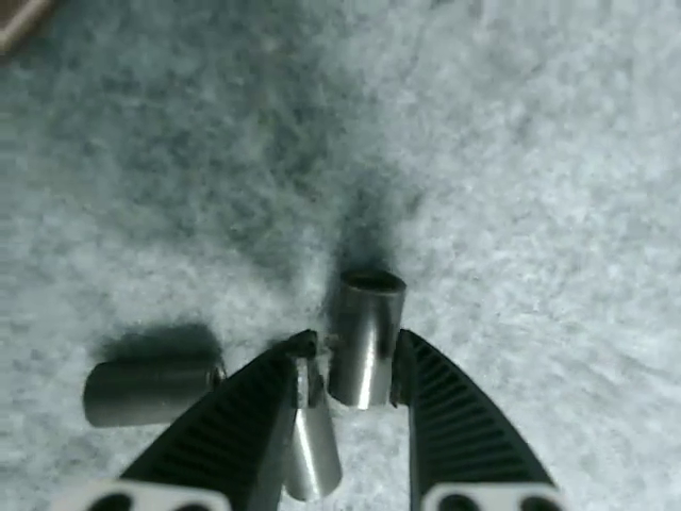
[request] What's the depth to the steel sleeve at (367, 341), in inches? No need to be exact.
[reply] Depth: 5 inches.
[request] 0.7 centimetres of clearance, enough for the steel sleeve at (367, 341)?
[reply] nope
